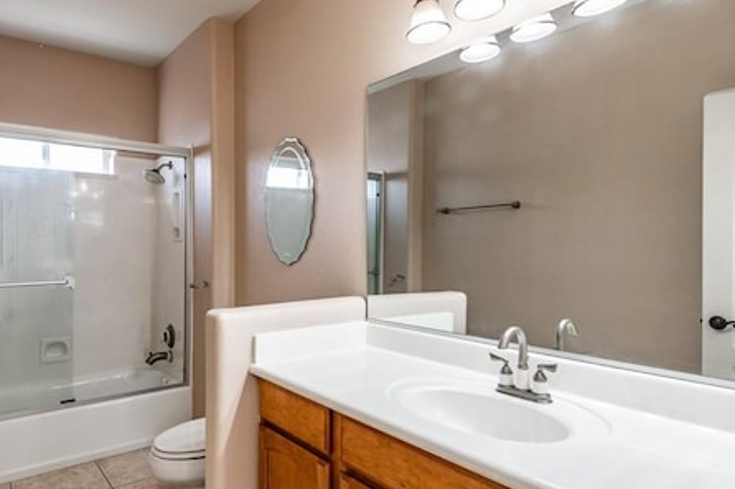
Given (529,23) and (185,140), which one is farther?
(185,140)

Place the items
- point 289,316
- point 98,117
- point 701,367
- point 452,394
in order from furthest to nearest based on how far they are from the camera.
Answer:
point 98,117
point 289,316
point 452,394
point 701,367

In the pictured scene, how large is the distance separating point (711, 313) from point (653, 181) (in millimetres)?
342

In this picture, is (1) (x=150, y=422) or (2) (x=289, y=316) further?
(1) (x=150, y=422)

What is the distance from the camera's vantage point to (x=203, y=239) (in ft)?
9.64

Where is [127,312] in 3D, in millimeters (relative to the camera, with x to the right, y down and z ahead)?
(-1743, 490, 3160)

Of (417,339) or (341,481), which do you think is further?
(417,339)

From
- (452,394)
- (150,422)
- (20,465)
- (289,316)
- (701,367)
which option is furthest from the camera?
(150,422)

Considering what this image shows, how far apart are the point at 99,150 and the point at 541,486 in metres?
3.17

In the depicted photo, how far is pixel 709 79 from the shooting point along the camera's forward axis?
1199 millimetres

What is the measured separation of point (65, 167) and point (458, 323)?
2695mm

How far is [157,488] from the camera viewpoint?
2.21m

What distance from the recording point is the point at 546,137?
1483 millimetres

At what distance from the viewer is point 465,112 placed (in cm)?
169

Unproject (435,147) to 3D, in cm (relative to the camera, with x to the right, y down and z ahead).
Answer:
(24, -35, 177)

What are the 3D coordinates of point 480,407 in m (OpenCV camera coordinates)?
(0.31, 0.46, 1.33)

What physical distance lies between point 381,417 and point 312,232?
133cm

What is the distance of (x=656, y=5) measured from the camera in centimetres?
128

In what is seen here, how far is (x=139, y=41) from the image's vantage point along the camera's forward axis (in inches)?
125

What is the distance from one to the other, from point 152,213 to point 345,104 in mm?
1868

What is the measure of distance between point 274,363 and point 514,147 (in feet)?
3.46

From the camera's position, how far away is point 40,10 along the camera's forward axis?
268cm

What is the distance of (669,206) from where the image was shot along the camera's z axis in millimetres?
1243
